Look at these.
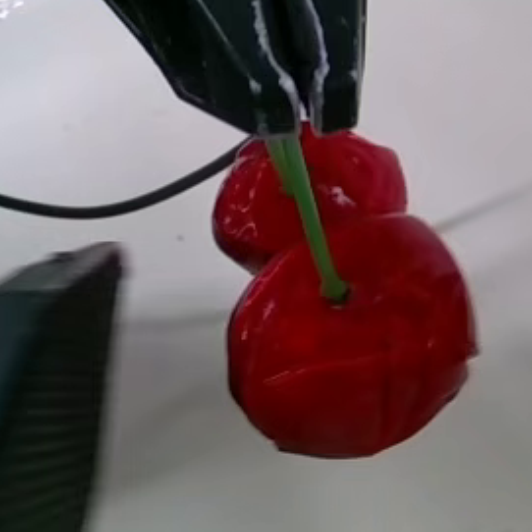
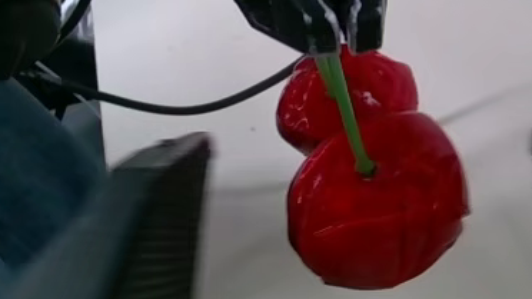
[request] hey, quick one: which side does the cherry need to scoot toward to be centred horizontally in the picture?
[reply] left
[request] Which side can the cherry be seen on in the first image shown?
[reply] right
